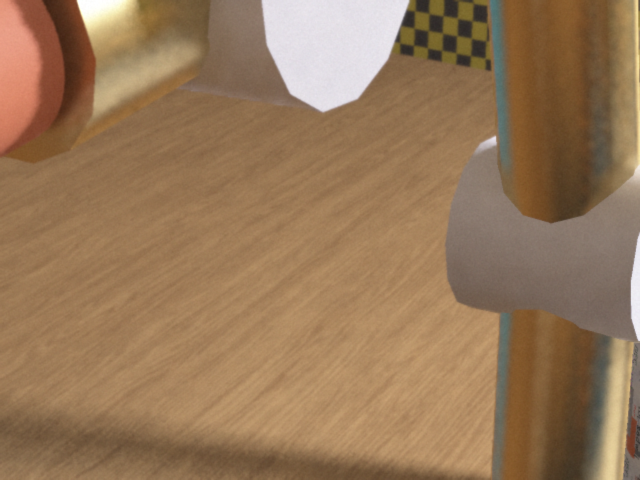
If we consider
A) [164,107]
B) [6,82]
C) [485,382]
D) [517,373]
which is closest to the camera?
[6,82]

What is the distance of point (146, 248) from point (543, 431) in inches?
101.10

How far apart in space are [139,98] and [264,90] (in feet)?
0.100

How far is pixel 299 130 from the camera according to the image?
404.0 cm

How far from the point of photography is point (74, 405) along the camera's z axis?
254.2cm

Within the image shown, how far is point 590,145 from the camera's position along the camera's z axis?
0.634m

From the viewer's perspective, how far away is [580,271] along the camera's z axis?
25.48 inches

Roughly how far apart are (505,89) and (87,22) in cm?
32.3

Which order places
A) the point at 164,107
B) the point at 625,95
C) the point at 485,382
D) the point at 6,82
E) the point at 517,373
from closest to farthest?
the point at 6,82 < the point at 625,95 < the point at 517,373 < the point at 485,382 < the point at 164,107

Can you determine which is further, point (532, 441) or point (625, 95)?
point (532, 441)

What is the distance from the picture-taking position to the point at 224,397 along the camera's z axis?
2.579 meters

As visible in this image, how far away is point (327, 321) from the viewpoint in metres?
2.881

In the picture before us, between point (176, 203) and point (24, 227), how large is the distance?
32.3 cm

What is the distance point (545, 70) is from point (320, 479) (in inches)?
68.94

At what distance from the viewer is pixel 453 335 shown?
2.832 m

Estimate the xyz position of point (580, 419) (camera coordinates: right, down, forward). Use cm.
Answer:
(10.1, 7.0, 68.1)

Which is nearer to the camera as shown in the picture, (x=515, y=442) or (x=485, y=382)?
(x=515, y=442)

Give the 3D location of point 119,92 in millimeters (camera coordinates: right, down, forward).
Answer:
(-40, -29, 348)

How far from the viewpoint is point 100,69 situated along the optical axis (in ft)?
1.112

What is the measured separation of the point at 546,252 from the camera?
653 millimetres

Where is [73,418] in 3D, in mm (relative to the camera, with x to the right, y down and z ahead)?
(-352, 255, 2499)

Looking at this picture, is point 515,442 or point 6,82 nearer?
point 6,82

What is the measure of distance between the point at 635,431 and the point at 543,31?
0.242 meters
